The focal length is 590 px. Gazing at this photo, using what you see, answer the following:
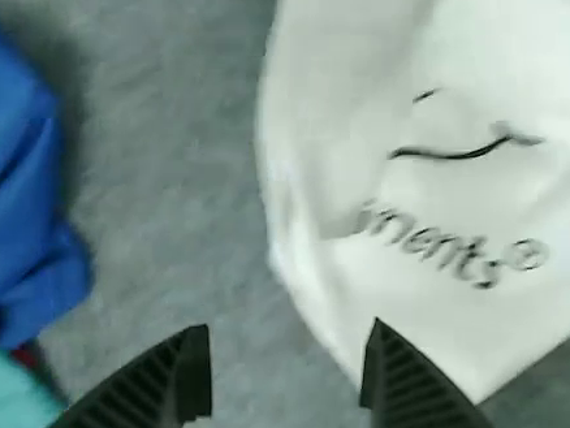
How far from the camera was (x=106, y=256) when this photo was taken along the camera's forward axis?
0.24 metres

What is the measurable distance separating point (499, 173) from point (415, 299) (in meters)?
0.06

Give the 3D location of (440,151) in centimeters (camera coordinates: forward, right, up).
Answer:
(23.4, 6.0, 2.4)

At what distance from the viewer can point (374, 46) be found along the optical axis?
23.5 centimetres

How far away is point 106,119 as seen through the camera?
0.793ft

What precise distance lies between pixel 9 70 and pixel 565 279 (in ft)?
0.72

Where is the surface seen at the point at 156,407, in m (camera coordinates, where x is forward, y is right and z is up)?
(0.102, -0.023, -0.034)

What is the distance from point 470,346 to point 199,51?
0.516 ft

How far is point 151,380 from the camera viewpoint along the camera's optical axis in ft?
0.36

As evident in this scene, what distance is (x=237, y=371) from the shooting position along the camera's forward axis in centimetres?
24.7

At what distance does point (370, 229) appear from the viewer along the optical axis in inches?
9.20

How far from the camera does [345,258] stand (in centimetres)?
23.1

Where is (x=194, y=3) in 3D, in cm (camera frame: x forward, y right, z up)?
(23.7, -3.6, 8.4)

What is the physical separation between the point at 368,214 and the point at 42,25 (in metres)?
0.15

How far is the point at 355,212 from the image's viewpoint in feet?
0.77

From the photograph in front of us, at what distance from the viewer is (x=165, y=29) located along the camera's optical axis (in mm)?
238

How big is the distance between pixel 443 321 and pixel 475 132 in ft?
0.24

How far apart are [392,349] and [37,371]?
0.19 m
